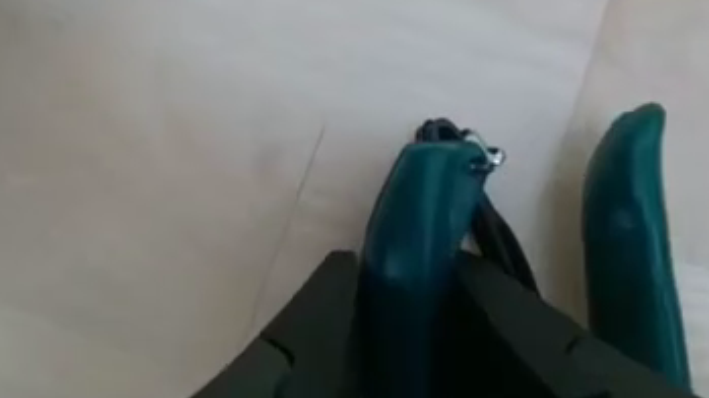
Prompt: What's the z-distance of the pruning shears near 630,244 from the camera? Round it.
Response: Approx. 0.09 m.

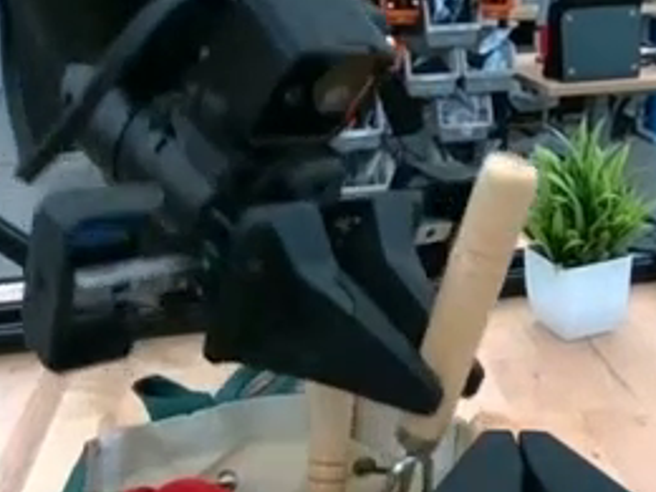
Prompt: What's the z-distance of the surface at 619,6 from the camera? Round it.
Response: Approx. 2.23 m.

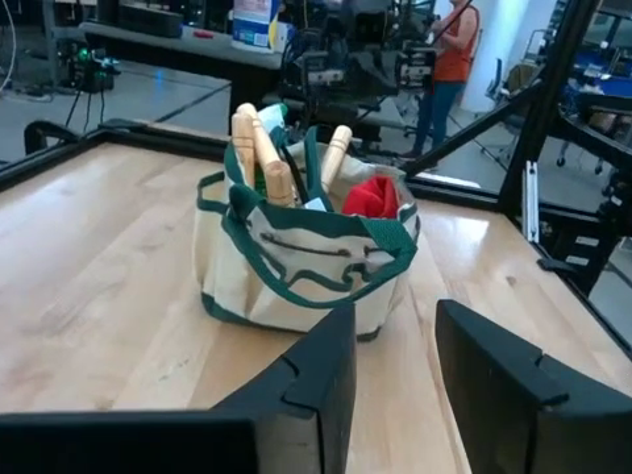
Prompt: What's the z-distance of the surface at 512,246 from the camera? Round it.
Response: Approx. 0.64 m.

